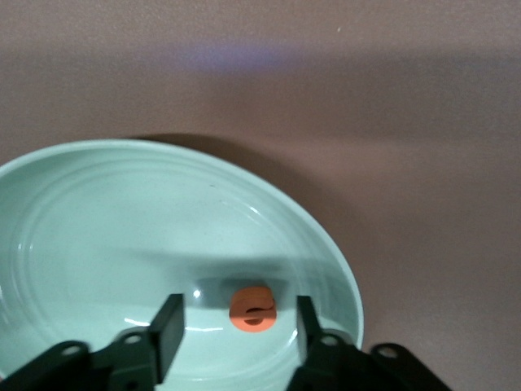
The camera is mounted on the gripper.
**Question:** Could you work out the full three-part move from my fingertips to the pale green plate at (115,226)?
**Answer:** 62 millimetres to the left, 46 millimetres up and 4 millimetres back

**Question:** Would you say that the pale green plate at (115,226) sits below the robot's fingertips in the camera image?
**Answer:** no

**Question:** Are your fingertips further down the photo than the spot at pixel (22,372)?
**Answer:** no

